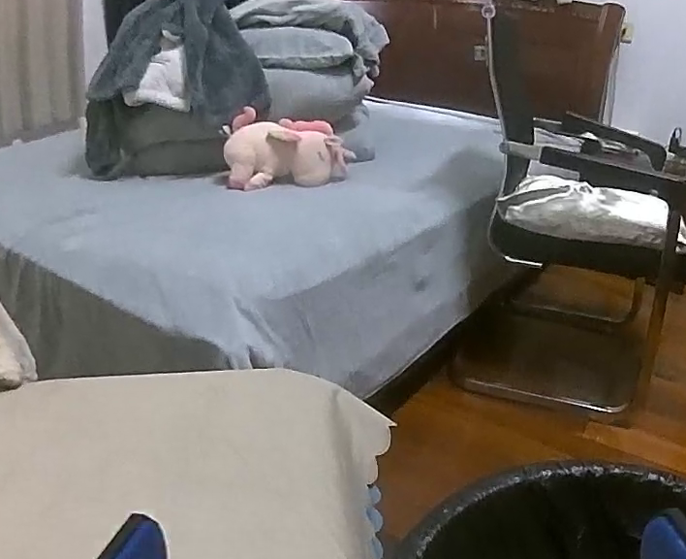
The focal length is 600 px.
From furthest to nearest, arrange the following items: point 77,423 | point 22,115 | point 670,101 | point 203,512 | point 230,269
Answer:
point 22,115 > point 670,101 > point 230,269 > point 77,423 > point 203,512

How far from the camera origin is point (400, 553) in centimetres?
38.2

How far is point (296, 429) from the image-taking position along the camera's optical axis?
0.529 metres

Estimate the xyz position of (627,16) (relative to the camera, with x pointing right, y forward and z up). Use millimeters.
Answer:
(1137, 2099, 1131)

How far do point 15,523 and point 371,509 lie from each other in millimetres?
326

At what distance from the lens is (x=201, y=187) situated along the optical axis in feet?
4.612

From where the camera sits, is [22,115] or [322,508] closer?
[322,508]

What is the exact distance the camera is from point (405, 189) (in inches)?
55.77

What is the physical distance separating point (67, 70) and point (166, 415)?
254.8 centimetres

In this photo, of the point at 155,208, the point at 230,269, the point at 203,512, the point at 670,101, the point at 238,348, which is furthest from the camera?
the point at 670,101

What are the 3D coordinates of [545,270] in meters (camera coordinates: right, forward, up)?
(0.752, 2.127, 0.043)

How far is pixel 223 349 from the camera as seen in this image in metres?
0.797

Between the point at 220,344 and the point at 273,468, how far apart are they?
1.128 ft

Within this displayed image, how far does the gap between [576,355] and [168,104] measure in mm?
1305

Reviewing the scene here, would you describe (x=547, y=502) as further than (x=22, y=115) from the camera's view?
No

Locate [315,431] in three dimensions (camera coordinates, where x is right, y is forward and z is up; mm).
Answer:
(-26, 531, -138)

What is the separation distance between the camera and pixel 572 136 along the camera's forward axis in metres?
1.544

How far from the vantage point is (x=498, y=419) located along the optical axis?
4.377 ft

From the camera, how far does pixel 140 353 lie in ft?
2.974

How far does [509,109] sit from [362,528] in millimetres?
1034

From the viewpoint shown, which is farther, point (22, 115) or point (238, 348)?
point (22, 115)

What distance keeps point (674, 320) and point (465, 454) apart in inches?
43.23

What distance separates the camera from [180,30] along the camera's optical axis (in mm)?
1449
